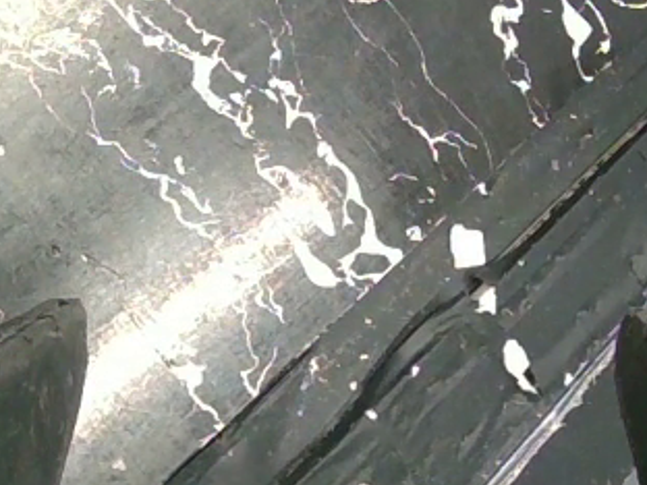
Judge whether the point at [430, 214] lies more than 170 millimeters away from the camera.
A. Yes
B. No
A. Yes
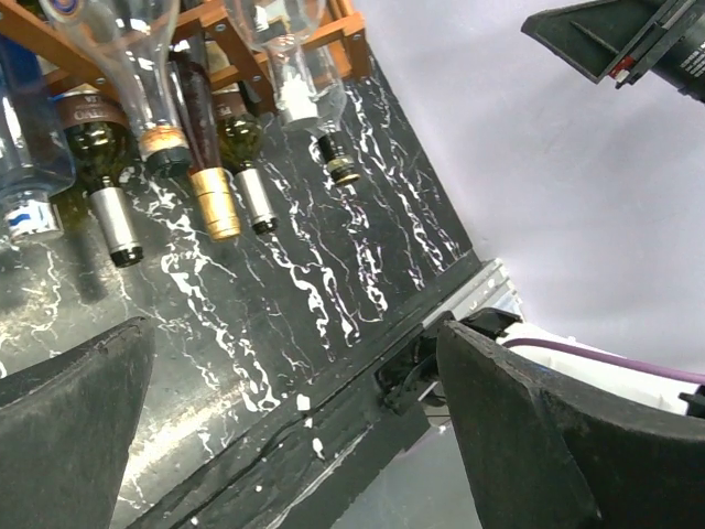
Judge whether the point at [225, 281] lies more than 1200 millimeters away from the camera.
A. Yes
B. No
B. No
